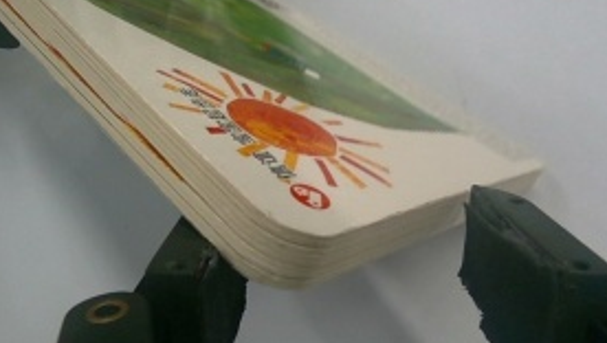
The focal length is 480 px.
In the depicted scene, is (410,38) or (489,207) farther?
(410,38)

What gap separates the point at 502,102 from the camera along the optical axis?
187 millimetres

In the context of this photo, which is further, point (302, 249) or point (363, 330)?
point (363, 330)

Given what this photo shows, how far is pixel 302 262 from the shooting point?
76 millimetres

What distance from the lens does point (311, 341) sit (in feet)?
0.479

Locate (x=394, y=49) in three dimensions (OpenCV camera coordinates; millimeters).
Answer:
(41, -54, 215)

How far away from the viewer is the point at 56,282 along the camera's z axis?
17.5cm

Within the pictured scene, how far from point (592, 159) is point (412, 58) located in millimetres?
83

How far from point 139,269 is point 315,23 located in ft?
0.446

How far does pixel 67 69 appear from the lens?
101 mm

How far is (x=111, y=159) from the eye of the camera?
20.6cm

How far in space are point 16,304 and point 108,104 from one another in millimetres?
119

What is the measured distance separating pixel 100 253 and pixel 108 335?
0.128 meters

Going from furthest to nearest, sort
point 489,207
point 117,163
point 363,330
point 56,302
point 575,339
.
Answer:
point 117,163 > point 56,302 > point 363,330 > point 489,207 > point 575,339

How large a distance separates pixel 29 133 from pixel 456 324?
202mm

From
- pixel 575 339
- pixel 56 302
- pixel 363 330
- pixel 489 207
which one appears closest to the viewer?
pixel 575 339

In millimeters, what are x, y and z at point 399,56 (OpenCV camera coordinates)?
(42, -51, 212)

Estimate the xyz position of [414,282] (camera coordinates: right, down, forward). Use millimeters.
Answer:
(36, 36, 151)

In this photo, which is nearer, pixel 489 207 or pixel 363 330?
pixel 489 207

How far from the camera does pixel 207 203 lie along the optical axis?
0.081 m

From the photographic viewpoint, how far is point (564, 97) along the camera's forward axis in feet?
0.601

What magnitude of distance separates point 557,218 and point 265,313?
0.101 metres

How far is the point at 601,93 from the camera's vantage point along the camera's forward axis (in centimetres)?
18.1
